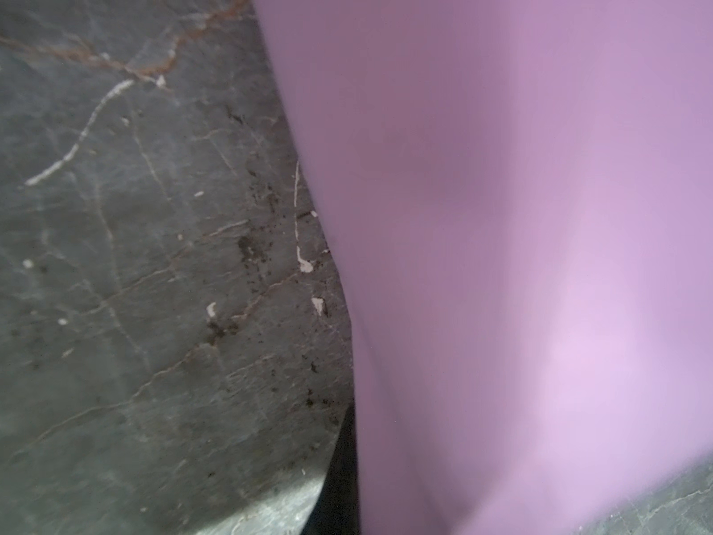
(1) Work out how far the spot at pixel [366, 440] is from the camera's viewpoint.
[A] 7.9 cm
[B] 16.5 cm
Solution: [A]
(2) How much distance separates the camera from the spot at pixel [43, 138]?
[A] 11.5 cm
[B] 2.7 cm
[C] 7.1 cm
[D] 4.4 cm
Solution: [C]
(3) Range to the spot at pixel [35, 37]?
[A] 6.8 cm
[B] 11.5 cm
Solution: [A]
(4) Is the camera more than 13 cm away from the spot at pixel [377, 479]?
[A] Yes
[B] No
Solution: [B]
